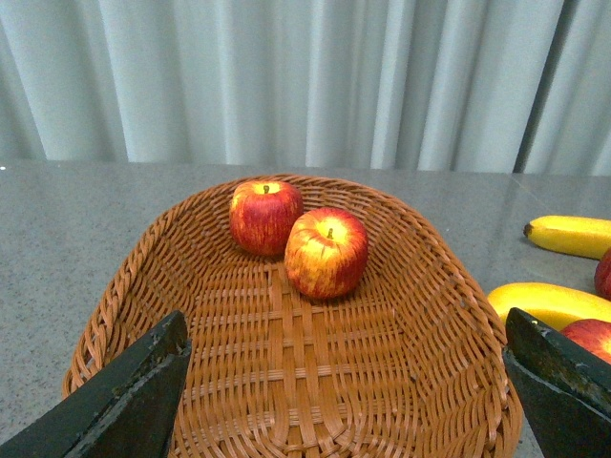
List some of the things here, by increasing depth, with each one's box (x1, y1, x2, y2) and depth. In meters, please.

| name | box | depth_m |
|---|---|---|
| brown wicker basket | [63, 175, 522, 457] | 0.261 |
| red apple | [284, 208, 369, 299] | 0.283 |
| yellow banana | [488, 282, 611, 330] | 0.291 |
| red apple | [229, 181, 304, 256] | 0.326 |
| red apple | [595, 248, 611, 301] | 0.328 |
| yellow banana | [523, 216, 611, 260] | 0.396 |

